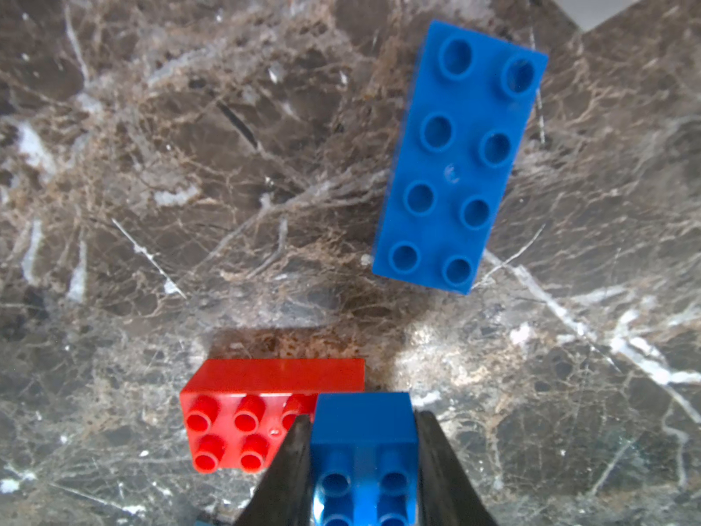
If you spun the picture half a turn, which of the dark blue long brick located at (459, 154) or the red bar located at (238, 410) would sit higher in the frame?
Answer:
The red bar.
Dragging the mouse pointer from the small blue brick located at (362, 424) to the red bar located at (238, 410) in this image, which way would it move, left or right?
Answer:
Left.
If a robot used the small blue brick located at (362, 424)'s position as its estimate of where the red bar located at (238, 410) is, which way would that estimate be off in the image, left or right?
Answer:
Right.
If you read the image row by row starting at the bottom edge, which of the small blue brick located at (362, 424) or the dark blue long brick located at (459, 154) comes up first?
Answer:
The small blue brick.
